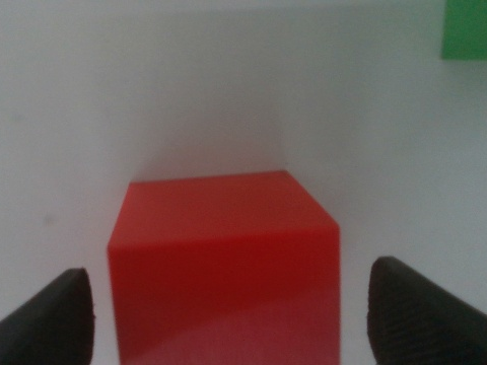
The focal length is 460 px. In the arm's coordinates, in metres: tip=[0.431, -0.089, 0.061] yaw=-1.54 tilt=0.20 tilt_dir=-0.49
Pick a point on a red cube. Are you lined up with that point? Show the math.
Red cube: pixel (223, 248)
Spot straight below the gripper: (239, 295)
Offset right in the image ~ -0.005 m
Offset up in the image ~ 0.017 m
Image right, in the arm's axes = (cos(yaw), sin(yaw)) = (cos(-1.54), sin(-1.54)) = (0.031, -1.000)
Image up, in the arm's axes = (-sin(yaw), cos(yaw)) = (1.000, 0.031)
Move = offset right * image right + offset up * image up = -0.005 * (0.031, -1.000) + 0.017 * (1.000, 0.031) = (0.017, 0.006) m
Target = tip + move = (0.431, -0.089) + (0.017, 0.006) = (0.448, -0.083) m
Length of the move = sqrt(0.017**2 + 0.006**2) = 0.018 m
Lined up (within 0.02 m)? 0.018 < 0.02, so yes
